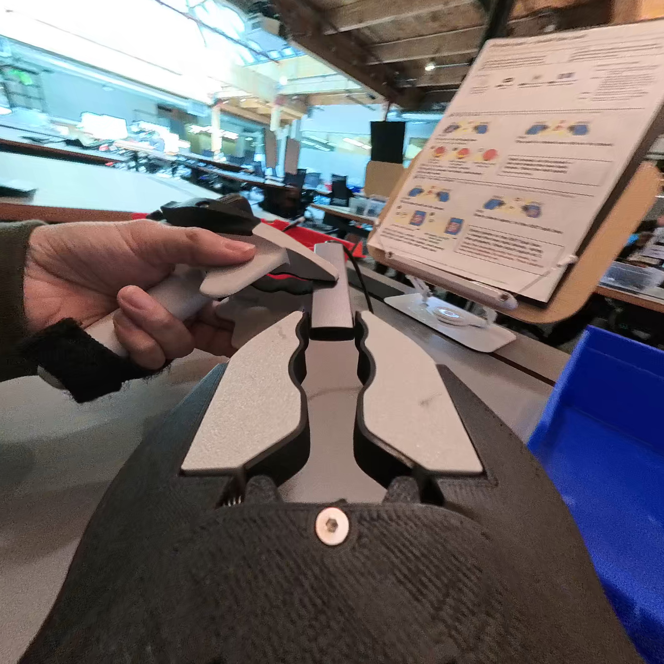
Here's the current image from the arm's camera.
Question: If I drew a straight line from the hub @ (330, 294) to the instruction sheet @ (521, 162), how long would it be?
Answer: 451 millimeters

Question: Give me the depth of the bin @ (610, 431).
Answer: 326 millimeters

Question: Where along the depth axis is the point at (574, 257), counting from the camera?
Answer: 351 millimeters

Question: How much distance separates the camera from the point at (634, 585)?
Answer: 134 millimeters

